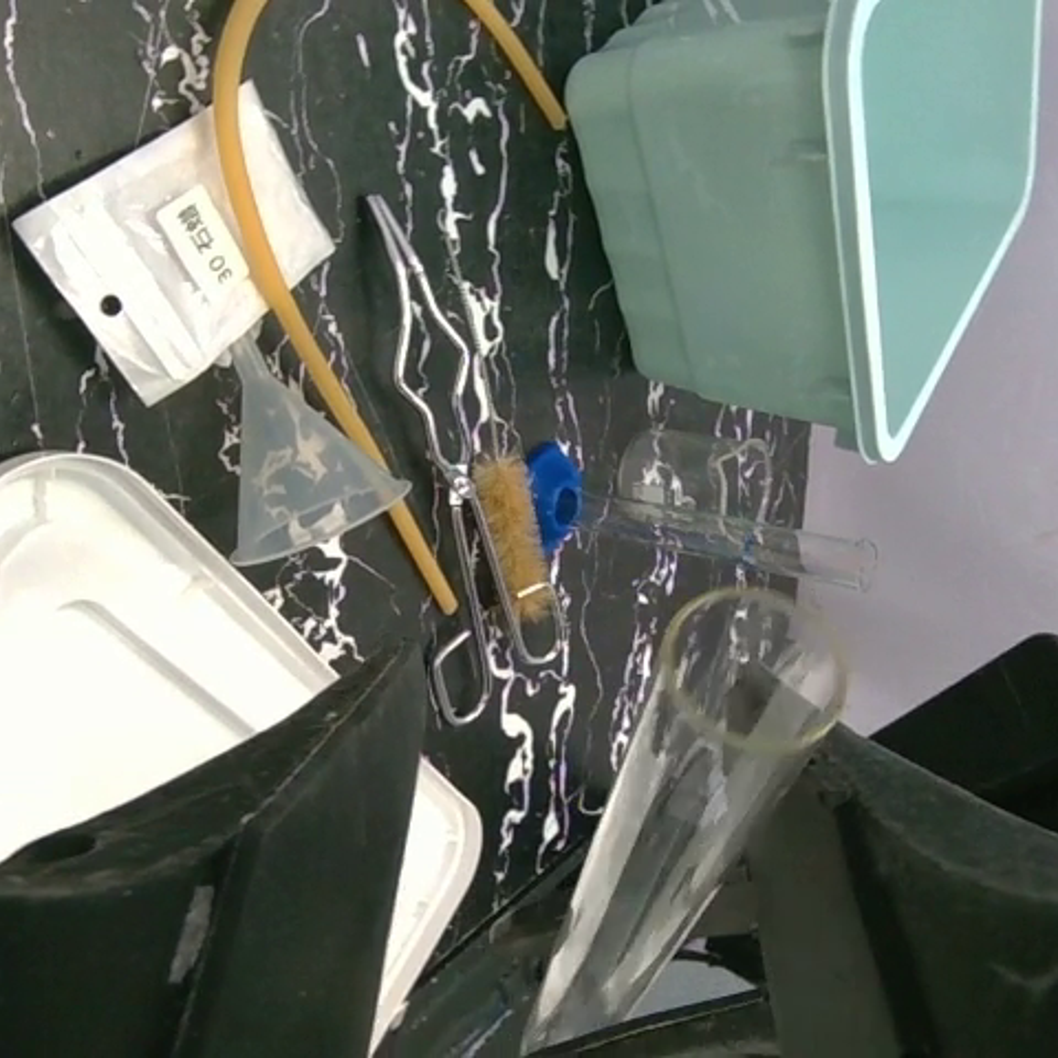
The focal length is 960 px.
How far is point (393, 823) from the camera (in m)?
0.114
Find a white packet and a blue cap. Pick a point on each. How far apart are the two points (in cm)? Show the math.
White packet: at (128, 236), depth ≈ 26.4 cm
Blue cap: at (549, 468), depth ≈ 46.4 cm
Difference across the image ≈ 12.2 cm
Depth difference = 46.4 − 26.4 = 20.0 cm
Straight-line distance = √(difference across the image² + depth difference²) = √(12.2² + 20.0²) = 23.4 cm
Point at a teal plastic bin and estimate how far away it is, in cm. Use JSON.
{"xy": [803, 131], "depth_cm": 35.7}
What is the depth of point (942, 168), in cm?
60.4
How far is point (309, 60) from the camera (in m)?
0.317
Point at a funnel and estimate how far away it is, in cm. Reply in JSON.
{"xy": [316, 486], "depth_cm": 33.5}
